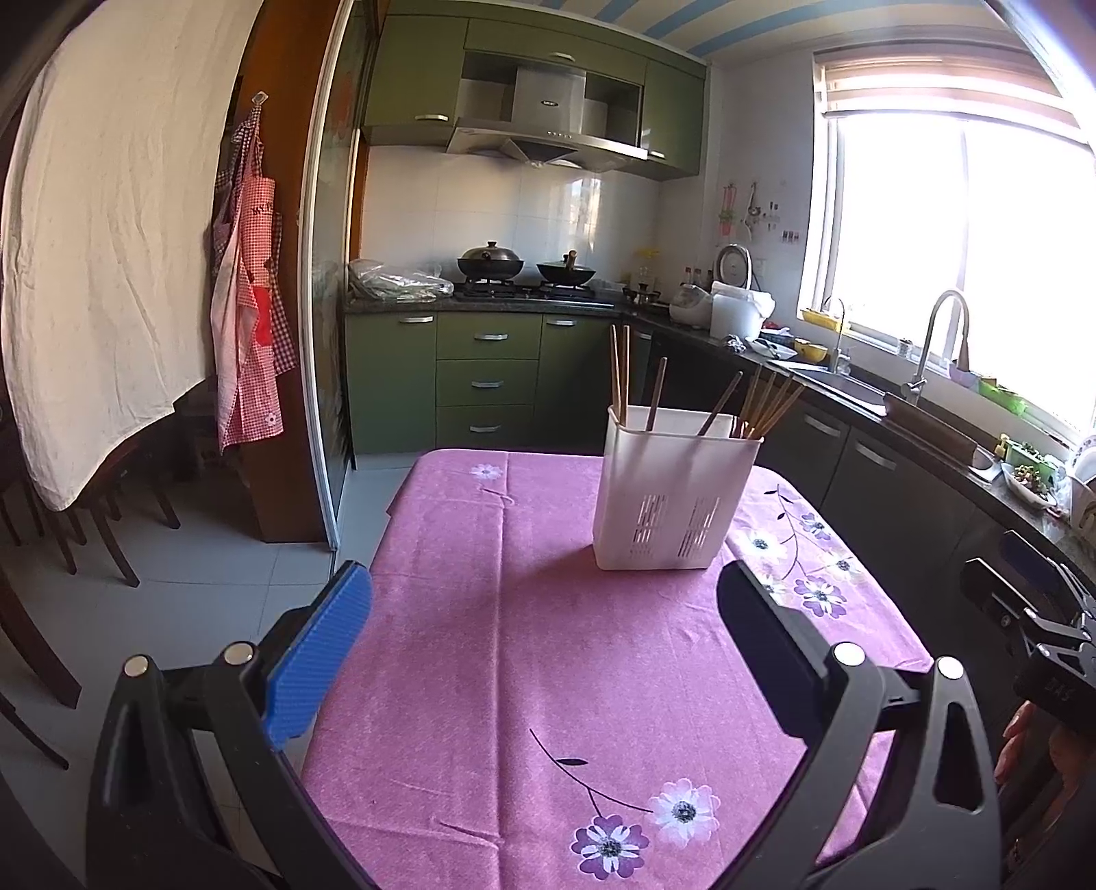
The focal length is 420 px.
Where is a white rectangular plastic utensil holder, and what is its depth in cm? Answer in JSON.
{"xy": [671, 486], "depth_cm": 36.8}
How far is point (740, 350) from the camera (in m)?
1.262
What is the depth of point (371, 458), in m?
1.928
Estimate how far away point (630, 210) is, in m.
2.245
